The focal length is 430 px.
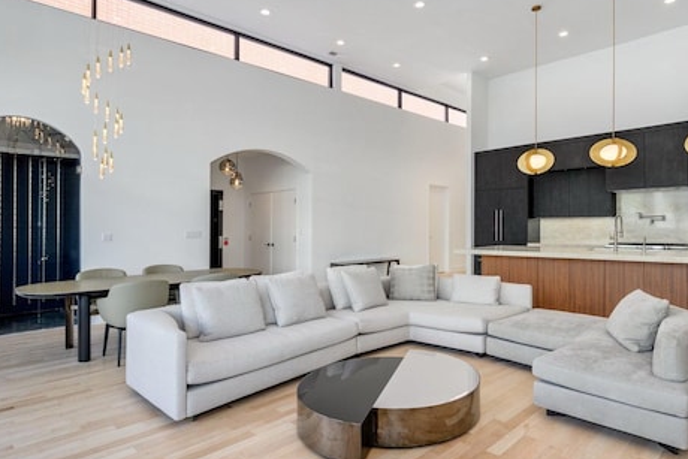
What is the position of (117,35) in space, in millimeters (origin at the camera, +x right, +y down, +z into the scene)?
(-2952, -2548, 5778)

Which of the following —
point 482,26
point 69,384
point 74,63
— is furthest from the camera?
point 482,26

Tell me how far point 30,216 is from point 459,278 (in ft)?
18.1

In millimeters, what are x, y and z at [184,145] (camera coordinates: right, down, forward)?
(-2311, -1226, 6413)

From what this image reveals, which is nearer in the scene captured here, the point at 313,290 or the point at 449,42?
the point at 313,290

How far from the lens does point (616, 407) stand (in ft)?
8.31

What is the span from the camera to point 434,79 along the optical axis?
30.4 ft

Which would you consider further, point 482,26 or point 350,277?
point 482,26

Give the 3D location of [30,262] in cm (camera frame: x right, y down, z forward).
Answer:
(-406, 42, 583)

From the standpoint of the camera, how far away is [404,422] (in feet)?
8.05

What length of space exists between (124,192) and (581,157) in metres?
7.19

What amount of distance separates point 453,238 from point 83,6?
8.57m

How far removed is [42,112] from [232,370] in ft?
14.2

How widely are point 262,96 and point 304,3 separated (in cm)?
168

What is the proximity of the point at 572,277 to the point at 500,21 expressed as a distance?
397 centimetres

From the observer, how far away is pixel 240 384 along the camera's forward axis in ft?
10.3

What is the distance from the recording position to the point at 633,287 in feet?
16.6

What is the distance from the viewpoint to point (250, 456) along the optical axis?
2.49 m

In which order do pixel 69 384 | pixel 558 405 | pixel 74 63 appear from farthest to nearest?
pixel 74 63 > pixel 69 384 > pixel 558 405

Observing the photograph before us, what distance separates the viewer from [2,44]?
5.04 metres

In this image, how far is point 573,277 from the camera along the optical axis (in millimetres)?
5510

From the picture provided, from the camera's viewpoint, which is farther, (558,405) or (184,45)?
(184,45)

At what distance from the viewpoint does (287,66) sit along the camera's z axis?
7.84 meters
